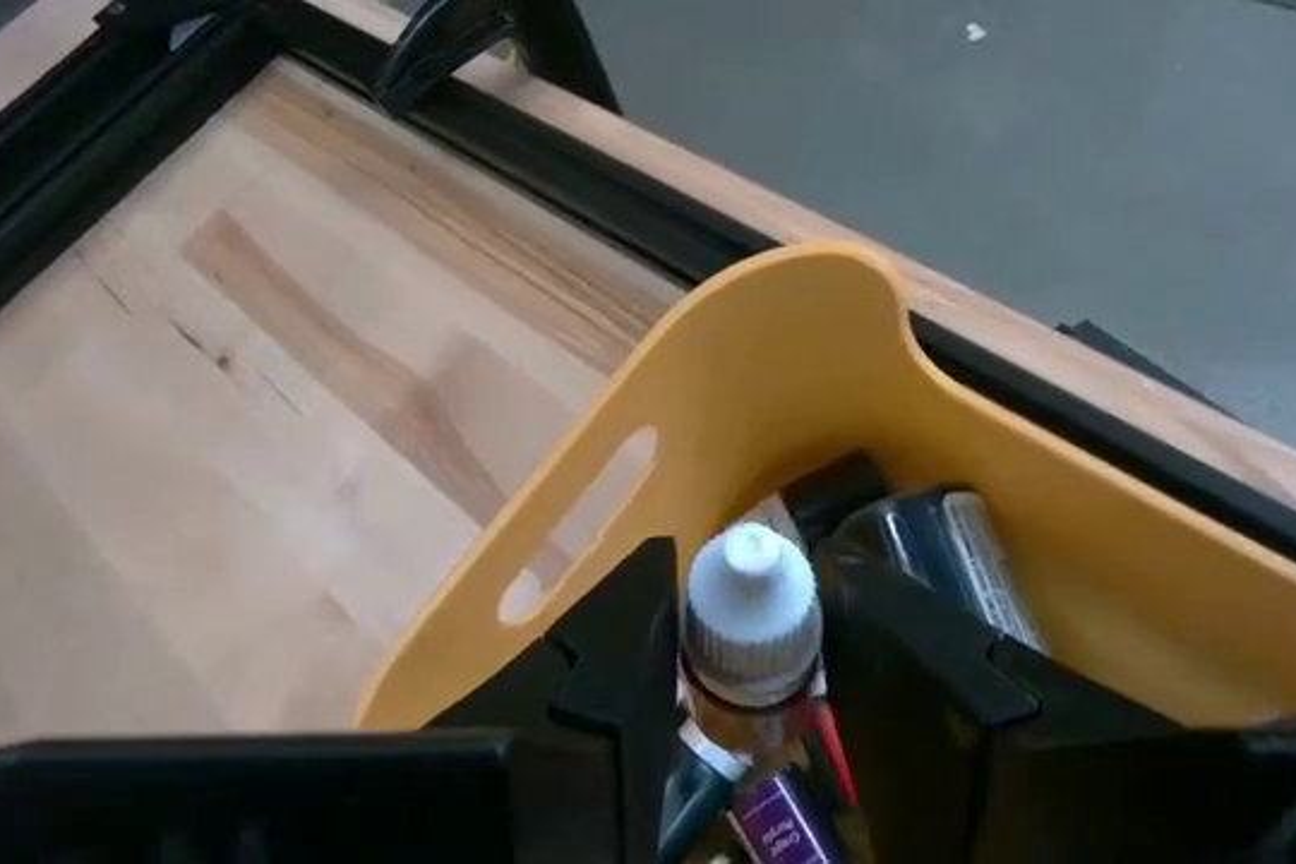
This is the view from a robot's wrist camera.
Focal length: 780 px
<question>What depth direction, closer to the camera or farther from it, takes the bin at pixel <781, 375> to the white cap at pixel <754, 610>?</question>
<answer>closer</answer>
<question>Does the white cap at pixel <754, 610> need to move down or up in the image so that it reaches the bin at pixel <781, 375>?</question>
<answer>up</answer>
